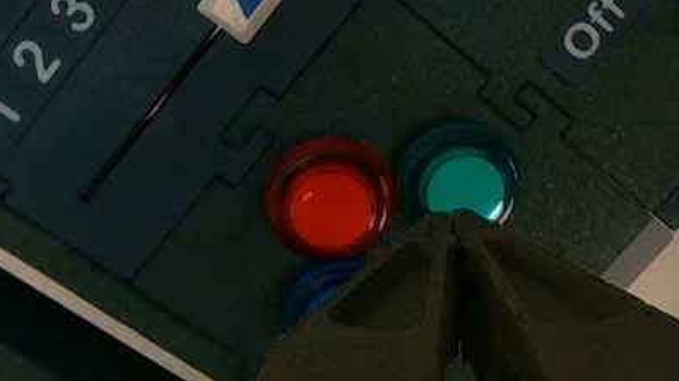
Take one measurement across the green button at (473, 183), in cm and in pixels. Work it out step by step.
True size ≈ 2.1 cm
Opposite edges: (424, 176), (507, 188)
Size in the image = sqrt((507 - 424)^2 + (188 - 176)^2) = 84 px
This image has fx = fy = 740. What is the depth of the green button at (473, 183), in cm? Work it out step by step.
Distance = focal length * true size / size in the image = 740 * 2.1 / 84 = 18.5 cm
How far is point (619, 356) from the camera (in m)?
0.081
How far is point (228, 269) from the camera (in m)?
0.190
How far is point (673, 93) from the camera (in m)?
0.194
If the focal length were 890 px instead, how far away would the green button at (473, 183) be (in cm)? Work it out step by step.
Distance = focal length * true size / size in the image = 890 * 2.1 / 84 = 22.2 cm
